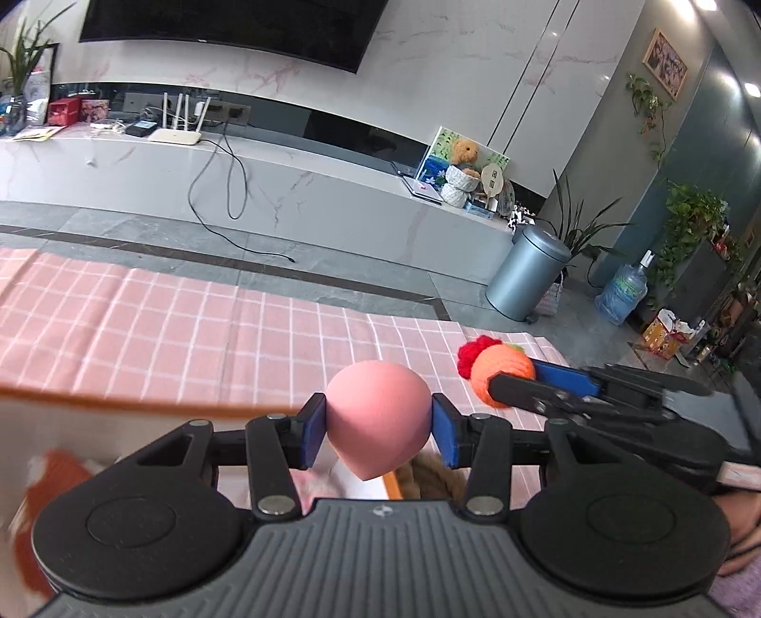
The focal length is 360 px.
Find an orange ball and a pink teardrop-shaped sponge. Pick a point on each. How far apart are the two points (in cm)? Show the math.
Orange ball: pixel (498, 359), depth ≈ 21.0 cm
Pink teardrop-shaped sponge: pixel (379, 402), depth ≈ 13.0 cm
Difference across the image ≈ 7.2 cm
Depth difference = 21.0 - 13.0 = 8.0 cm
Distance = sqrt(difference across the image^2 + depth difference^2) = sqrt(7.2^2 + 8.0^2) = 10.8 cm
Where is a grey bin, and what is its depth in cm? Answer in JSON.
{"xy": [537, 258], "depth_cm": 139.7}
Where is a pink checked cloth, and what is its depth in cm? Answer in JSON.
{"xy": [80, 327], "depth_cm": 29.6}
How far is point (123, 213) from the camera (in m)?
1.102
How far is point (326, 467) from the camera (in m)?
0.285
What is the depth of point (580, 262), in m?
2.129
